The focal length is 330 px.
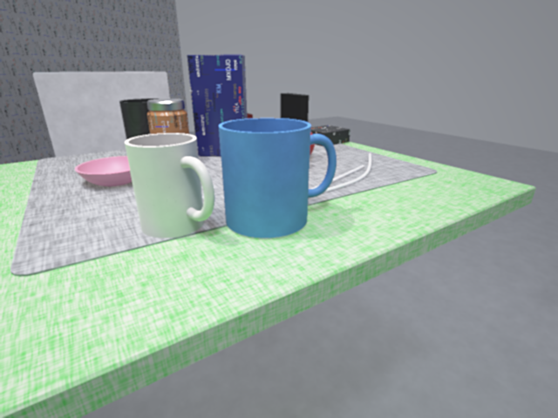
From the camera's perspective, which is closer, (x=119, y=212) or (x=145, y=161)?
(x=145, y=161)

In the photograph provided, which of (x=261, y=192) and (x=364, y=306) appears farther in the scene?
(x=364, y=306)

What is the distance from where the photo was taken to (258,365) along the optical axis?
108.4 cm

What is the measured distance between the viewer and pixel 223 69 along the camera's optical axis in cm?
56.2

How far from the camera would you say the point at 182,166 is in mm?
306

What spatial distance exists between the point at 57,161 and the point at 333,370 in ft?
3.176

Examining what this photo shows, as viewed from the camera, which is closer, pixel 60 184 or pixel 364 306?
pixel 60 184

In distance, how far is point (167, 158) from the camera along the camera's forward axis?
0.297m

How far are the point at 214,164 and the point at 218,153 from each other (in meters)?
0.052

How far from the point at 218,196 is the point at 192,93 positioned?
0.823ft

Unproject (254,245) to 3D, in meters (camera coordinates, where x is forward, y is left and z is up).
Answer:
(0.318, 0.024, -0.035)

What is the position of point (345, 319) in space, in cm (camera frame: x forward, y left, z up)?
(128.3, -26.2, -43.4)

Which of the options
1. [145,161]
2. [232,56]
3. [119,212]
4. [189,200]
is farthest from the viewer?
[232,56]

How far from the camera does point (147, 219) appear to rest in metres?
0.322

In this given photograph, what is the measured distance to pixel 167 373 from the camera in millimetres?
212

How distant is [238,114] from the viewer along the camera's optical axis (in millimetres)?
591

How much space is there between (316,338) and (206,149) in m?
0.864

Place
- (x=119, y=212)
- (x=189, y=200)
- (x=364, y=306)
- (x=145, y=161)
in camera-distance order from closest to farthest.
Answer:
(x=145, y=161) → (x=189, y=200) → (x=119, y=212) → (x=364, y=306)

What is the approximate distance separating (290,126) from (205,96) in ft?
0.938

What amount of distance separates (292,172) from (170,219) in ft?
0.418

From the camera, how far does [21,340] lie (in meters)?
0.207

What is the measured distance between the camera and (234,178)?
0.311m

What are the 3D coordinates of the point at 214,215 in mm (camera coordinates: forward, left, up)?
(377, 74, -8)
